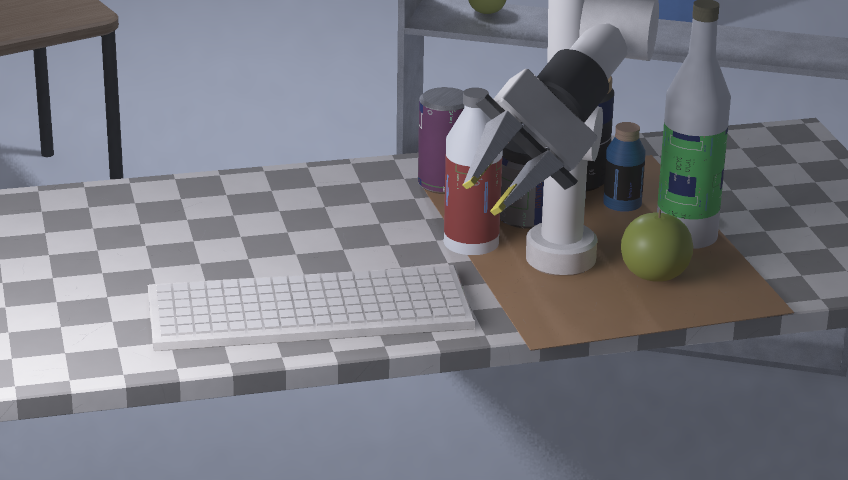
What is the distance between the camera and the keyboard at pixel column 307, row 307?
2.32 metres

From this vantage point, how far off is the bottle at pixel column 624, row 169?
2.54 metres

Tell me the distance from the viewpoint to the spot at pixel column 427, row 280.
2.37 metres

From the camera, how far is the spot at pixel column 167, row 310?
2.30 metres

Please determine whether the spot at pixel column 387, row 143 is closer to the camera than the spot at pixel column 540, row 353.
no

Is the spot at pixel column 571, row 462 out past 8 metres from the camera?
no

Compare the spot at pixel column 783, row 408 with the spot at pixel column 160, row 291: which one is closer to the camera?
the spot at pixel column 160, row 291

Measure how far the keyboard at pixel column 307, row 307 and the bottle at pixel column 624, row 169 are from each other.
0.47 metres

